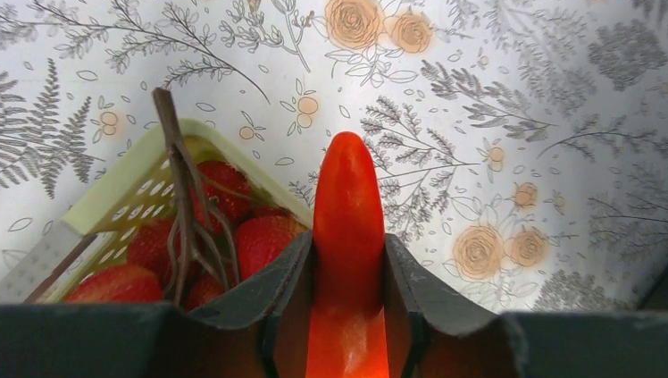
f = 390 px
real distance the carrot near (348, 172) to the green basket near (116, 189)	9.7 cm
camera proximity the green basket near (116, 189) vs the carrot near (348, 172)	the carrot
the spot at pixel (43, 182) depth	22.5 cm
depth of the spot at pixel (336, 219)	12.2 cm
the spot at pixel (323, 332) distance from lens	12.7 cm
